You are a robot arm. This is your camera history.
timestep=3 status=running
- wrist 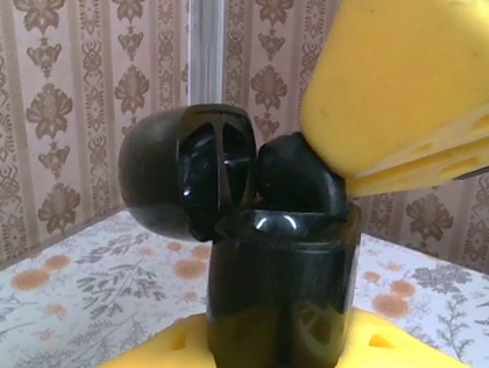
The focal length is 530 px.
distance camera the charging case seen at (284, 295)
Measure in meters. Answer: 0.068 m.
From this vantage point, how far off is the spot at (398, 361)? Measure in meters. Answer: 0.072 m.
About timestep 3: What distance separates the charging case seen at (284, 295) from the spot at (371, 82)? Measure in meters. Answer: 0.034 m.
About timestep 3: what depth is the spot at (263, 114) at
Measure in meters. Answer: 0.858 m.
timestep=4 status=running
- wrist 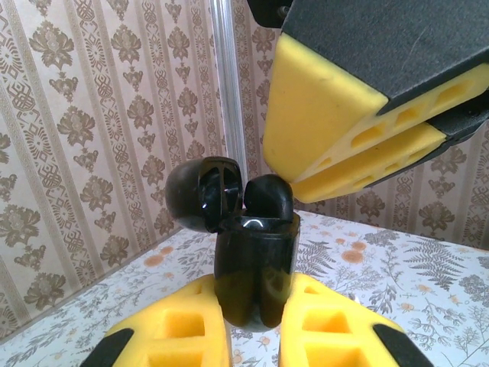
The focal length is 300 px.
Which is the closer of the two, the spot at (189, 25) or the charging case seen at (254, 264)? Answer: The charging case seen at (254, 264).
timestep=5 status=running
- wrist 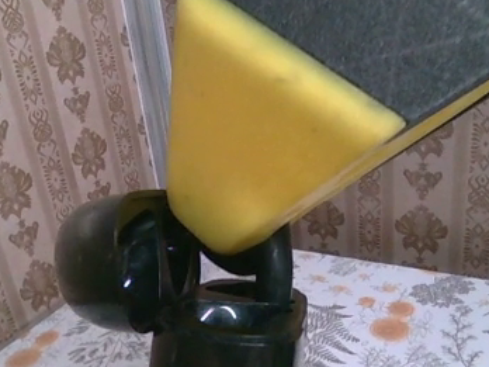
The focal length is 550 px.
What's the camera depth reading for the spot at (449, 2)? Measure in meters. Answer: 0.067 m.
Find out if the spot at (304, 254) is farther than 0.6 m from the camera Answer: Yes.
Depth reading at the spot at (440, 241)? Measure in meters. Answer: 0.732 m.
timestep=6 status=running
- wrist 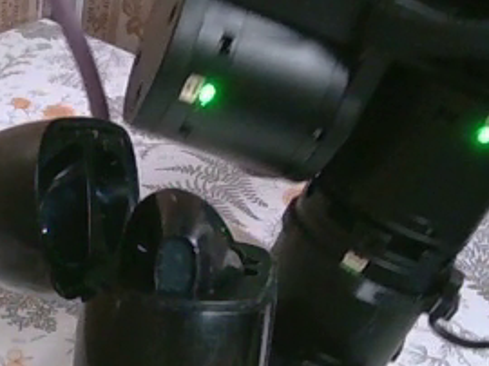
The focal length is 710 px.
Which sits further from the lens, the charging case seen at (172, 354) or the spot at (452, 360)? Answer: The spot at (452, 360).
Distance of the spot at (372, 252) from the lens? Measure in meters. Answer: 0.233 m.
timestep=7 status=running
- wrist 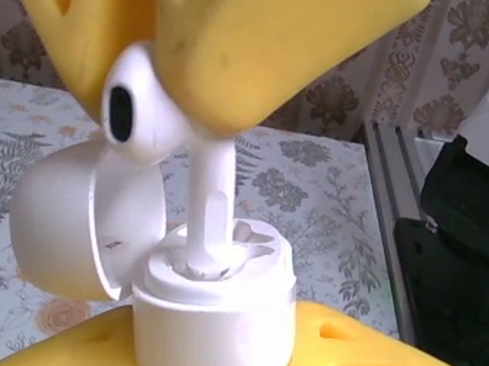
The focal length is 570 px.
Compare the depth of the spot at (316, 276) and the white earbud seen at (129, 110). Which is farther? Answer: The spot at (316, 276).
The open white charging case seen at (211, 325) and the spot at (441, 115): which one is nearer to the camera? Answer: The open white charging case seen at (211, 325).
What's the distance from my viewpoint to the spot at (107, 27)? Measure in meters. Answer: 0.067 m.
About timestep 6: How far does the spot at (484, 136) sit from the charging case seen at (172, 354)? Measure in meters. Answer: 0.167 m.
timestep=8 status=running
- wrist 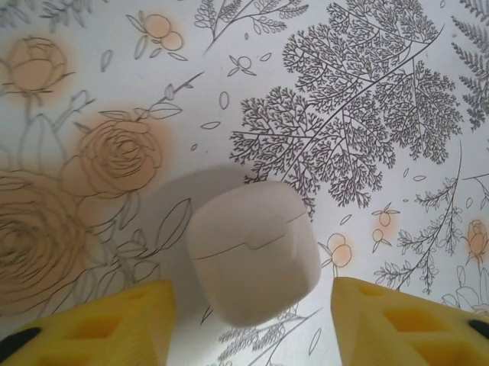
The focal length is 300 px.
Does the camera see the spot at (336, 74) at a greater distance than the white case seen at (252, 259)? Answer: Yes.
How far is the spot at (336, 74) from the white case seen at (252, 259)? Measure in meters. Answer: 0.100 m.
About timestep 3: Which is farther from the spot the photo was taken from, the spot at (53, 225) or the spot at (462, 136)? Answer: The spot at (53, 225).
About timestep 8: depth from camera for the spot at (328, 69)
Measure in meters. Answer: 0.141 m.
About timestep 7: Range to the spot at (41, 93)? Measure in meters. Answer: 0.688 m.
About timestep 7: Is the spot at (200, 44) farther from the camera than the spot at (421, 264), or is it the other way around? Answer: The spot at (421, 264).
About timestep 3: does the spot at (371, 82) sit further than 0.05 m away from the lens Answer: Yes.
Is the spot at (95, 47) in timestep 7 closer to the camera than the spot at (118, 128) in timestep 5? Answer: Yes.
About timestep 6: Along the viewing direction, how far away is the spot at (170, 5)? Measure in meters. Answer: 0.205 m.
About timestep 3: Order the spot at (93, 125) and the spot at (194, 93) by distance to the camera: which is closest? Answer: The spot at (93, 125).
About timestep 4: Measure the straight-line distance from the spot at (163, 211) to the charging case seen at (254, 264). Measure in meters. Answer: 0.710 m.
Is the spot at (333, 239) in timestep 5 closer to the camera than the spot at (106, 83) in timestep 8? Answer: No.
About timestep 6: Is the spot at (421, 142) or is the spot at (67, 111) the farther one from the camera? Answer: The spot at (67, 111).
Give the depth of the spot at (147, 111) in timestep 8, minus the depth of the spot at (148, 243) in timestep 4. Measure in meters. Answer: -0.609 m.
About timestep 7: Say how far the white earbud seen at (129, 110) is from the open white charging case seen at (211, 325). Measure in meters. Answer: 0.028 m.
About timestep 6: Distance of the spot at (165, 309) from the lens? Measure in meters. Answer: 0.070 m.
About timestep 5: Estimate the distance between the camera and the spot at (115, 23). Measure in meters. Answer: 0.803 m.
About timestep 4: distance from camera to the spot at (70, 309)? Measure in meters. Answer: 0.519 m.
